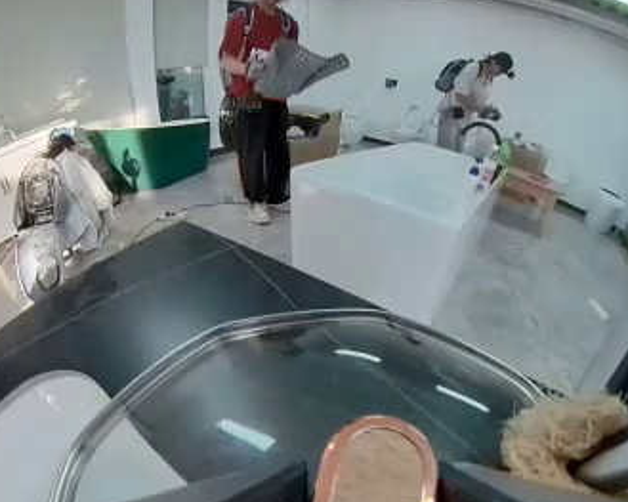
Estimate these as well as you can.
Camera-to-spot at column 567, row 104 range? No need to be exact. -> Approx. 9 ft
Camera-to-spot at column 418, row 123 range? No need to be exact. -> Approx. 13 ft
Camera-to-spot at column 611, row 188 range? No need to be exact. -> Approx. 8 ft
